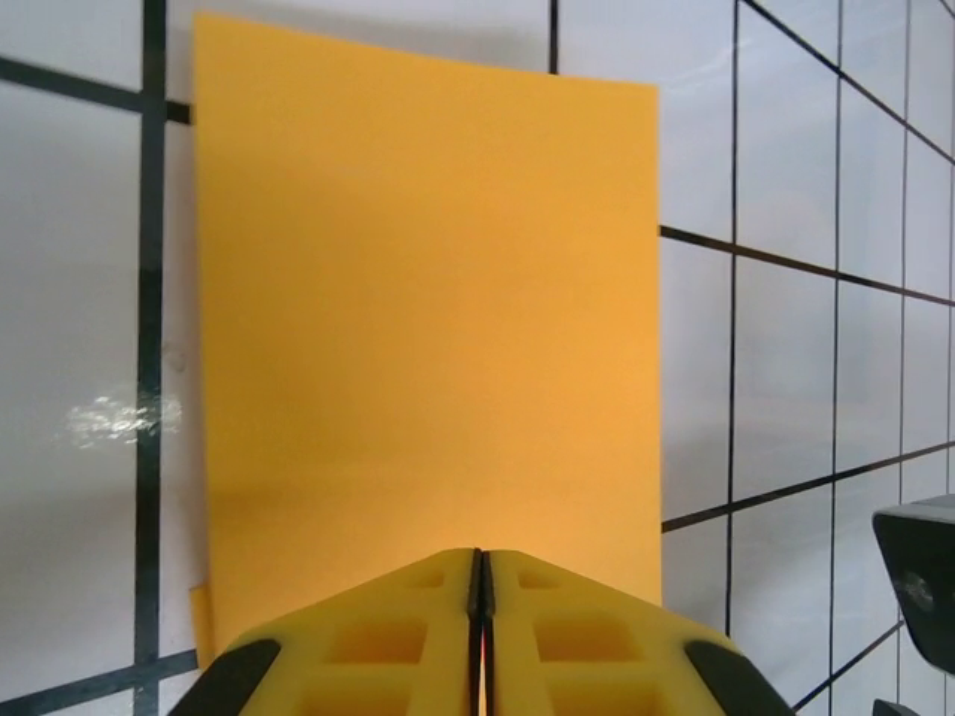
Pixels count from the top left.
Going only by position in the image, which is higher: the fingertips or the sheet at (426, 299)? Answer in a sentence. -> In the image, the sheet at (426, 299) appears higher than the fingertips.
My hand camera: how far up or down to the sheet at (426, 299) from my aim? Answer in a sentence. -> Relative to where the jaws point in the wrist view, the sheet at (426, 299) is 0.024 m up.
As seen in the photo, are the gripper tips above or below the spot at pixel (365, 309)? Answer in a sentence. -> In the photo, the gripper tips are below the spot at pixel (365, 309).
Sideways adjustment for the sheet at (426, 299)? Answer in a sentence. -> Measured sideways from the fingers, the position of the sheet at (426, 299) is 0.013 m to the left.
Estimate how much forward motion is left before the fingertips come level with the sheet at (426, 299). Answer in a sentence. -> The forward distance from the fingertips along the gripper's axis to the sheet at (426, 299) is 0.061 m.
